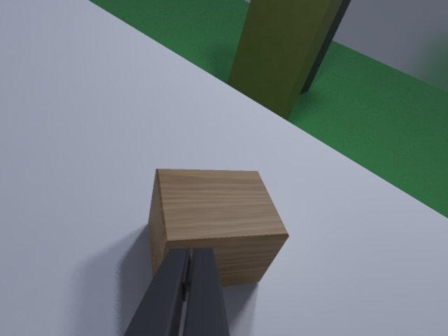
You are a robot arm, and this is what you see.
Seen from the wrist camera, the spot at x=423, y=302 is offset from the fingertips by fifteen centimetres right.
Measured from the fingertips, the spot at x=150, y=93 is twenty-five centimetres away.
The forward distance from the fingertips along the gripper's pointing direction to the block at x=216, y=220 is four centimetres.
